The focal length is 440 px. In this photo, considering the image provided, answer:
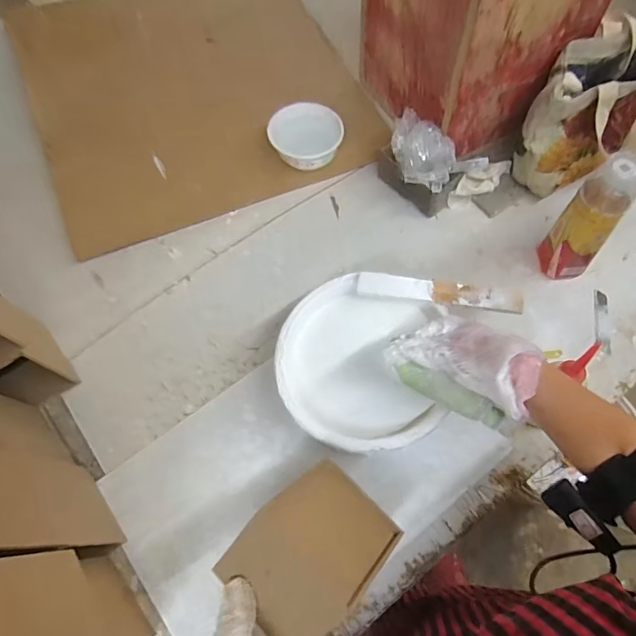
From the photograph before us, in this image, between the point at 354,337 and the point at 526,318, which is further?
the point at 526,318

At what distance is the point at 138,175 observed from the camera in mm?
770

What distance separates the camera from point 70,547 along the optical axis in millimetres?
423

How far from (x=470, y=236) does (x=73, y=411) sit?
621mm

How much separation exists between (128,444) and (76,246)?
31.3cm

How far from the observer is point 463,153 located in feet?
2.369

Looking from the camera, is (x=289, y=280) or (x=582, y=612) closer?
(x=582, y=612)

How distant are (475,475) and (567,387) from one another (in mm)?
195

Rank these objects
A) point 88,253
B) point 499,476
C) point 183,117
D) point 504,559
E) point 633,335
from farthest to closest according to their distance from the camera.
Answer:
point 504,559
point 183,117
point 88,253
point 633,335
point 499,476

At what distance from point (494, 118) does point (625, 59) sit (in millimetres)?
186

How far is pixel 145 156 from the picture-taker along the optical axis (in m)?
0.781

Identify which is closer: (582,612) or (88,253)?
(582,612)

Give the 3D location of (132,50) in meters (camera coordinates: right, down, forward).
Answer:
(-0.314, -0.457, 0.871)

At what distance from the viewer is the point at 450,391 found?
414 mm

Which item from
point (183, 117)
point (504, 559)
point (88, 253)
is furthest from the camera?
point (504, 559)

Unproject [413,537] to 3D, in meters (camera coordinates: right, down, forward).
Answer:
(0.116, 0.264, 0.499)

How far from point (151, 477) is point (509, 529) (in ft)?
3.103

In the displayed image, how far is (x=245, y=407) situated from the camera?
0.595 meters

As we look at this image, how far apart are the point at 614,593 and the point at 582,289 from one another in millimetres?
506

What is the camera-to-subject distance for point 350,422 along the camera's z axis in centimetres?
50.7

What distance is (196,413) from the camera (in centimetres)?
58.7

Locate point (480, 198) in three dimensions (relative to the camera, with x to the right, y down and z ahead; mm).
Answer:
(265, -188, 711)

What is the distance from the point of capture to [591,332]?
601 millimetres
